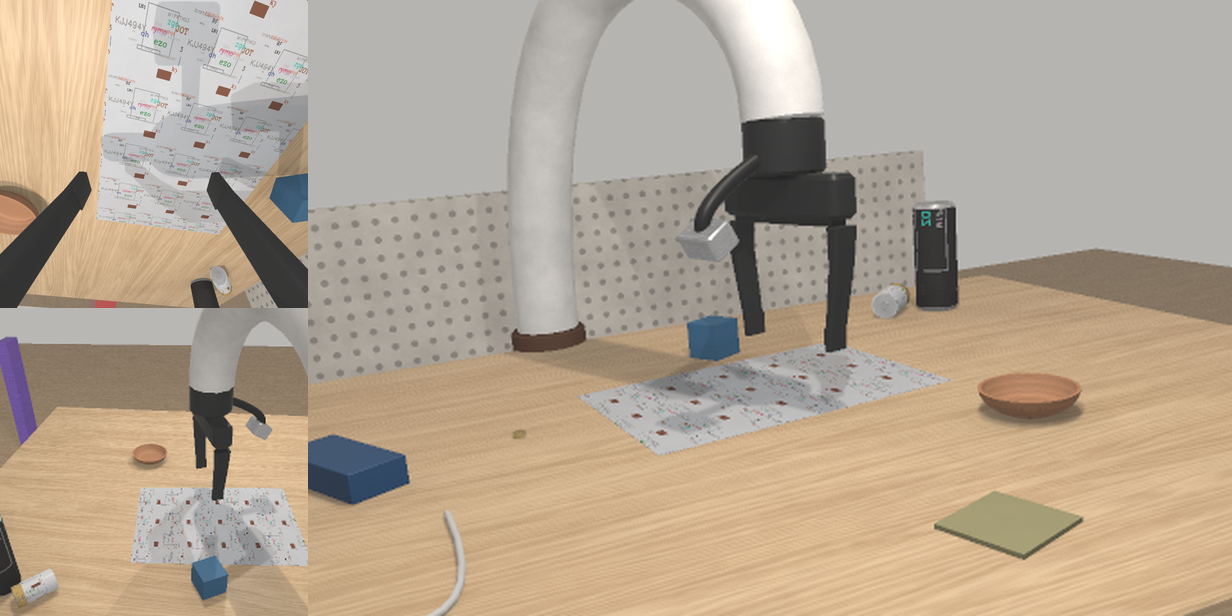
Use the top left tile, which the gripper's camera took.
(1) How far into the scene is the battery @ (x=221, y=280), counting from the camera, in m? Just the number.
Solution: 0.29
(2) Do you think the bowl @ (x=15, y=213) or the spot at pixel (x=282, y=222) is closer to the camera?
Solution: bowl @ (x=15, y=213)
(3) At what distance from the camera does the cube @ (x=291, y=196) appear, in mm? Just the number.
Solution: 173
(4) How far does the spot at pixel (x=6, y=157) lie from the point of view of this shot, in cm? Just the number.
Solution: 17
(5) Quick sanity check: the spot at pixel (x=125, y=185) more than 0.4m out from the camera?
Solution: no
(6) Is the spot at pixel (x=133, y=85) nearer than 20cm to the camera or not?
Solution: yes
